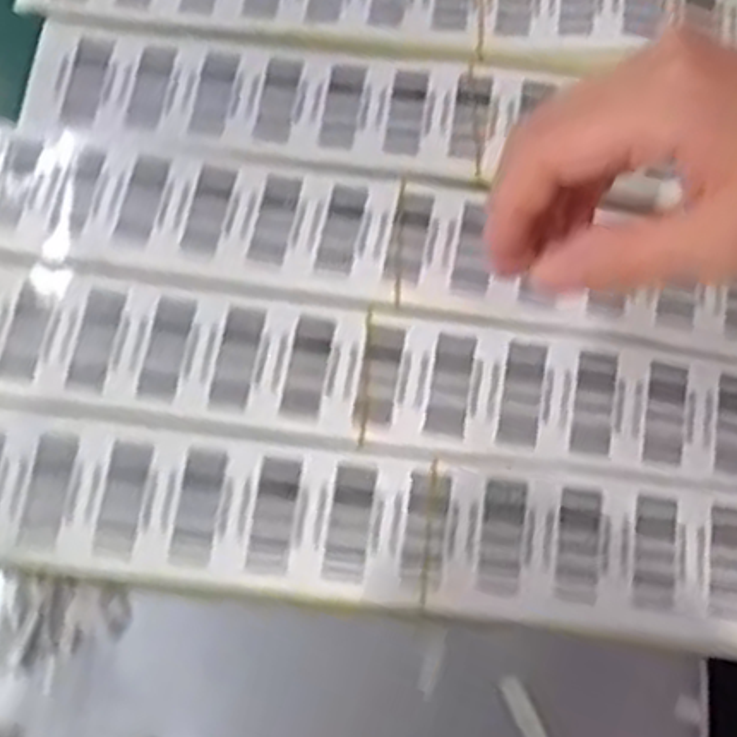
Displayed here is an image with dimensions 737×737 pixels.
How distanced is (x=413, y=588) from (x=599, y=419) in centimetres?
8.7

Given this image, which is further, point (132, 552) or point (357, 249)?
point (357, 249)

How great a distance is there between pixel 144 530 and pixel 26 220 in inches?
5.28

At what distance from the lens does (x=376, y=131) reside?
17.95 inches

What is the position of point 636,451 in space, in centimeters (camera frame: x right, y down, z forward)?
(9.3, 2.9, 39.7)

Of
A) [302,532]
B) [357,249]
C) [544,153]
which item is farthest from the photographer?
[357,249]

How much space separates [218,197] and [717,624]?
0.780ft

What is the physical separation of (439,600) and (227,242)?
155 mm

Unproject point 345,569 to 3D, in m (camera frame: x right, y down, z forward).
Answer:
(-0.007, 0.066, 0.392)

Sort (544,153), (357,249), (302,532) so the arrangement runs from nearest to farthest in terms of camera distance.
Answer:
(544,153) → (302,532) → (357,249)

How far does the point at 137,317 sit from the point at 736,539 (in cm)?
22.4

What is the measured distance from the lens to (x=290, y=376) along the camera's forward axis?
416 millimetres

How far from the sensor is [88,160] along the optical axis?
459mm

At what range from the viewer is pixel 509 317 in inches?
16.62

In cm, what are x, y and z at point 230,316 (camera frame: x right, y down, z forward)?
(-4.9, -1.9, 42.7)

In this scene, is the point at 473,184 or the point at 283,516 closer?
the point at 283,516

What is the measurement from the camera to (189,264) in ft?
1.44

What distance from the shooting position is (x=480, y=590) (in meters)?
0.38

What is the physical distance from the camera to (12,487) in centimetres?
40.8

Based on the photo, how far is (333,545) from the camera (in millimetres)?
394

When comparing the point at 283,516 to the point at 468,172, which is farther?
the point at 468,172

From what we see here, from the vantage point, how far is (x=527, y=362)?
41.1cm

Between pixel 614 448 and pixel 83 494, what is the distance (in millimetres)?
180
